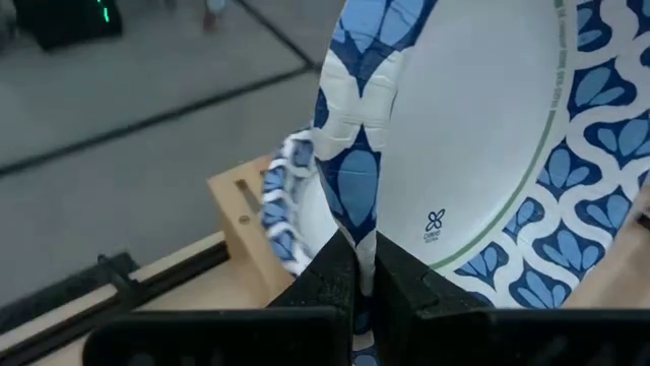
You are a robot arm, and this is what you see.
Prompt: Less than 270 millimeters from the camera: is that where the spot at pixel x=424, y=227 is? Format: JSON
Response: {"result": true}

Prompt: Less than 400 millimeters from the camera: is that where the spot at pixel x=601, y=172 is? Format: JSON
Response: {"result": true}

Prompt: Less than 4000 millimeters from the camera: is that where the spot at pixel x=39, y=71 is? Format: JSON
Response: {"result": true}

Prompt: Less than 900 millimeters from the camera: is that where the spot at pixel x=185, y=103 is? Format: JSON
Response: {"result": false}

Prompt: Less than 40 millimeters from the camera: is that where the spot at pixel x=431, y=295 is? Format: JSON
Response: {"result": false}

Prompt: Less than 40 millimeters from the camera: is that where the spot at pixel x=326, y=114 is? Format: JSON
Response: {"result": false}

